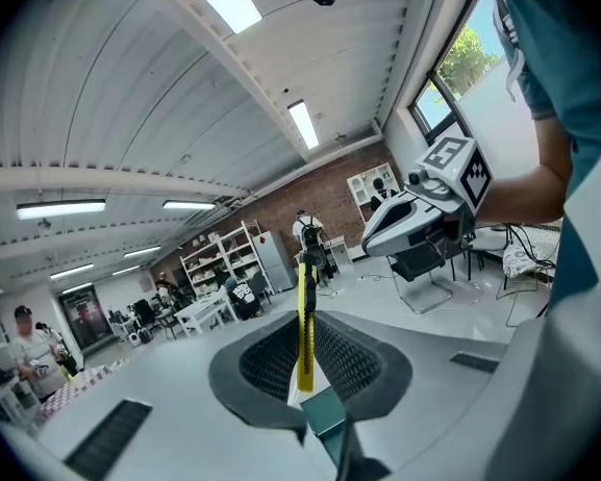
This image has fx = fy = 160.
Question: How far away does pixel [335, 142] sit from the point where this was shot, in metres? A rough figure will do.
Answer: 5.11

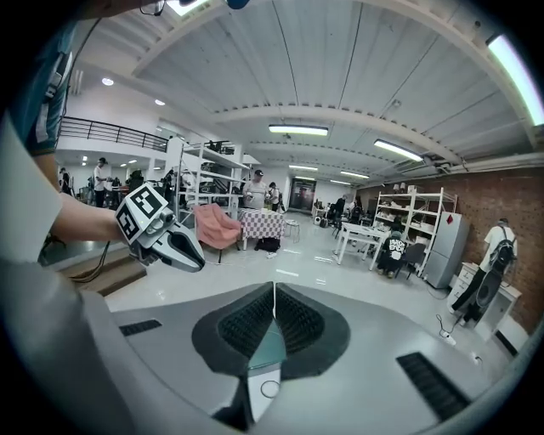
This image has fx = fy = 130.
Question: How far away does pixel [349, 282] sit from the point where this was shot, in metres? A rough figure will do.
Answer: 2.63

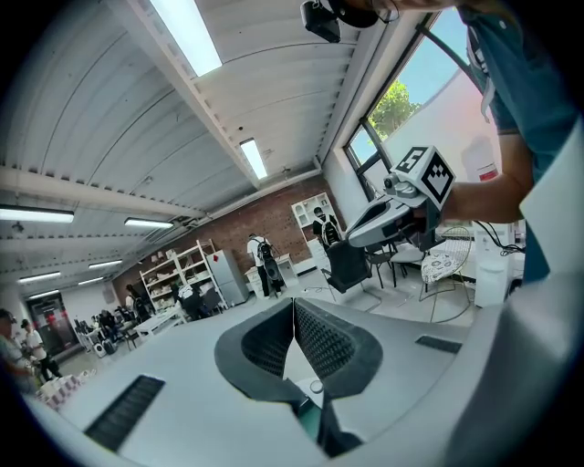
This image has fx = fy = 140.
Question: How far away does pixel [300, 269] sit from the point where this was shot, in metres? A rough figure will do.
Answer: 6.05

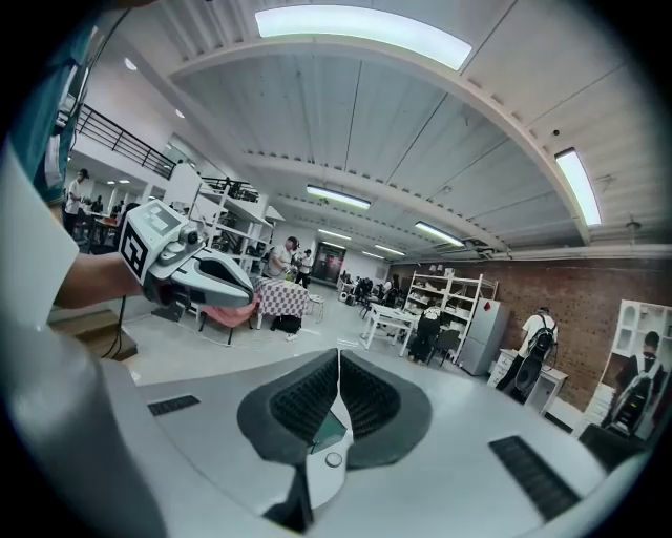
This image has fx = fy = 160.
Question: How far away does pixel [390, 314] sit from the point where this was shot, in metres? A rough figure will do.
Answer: 3.94

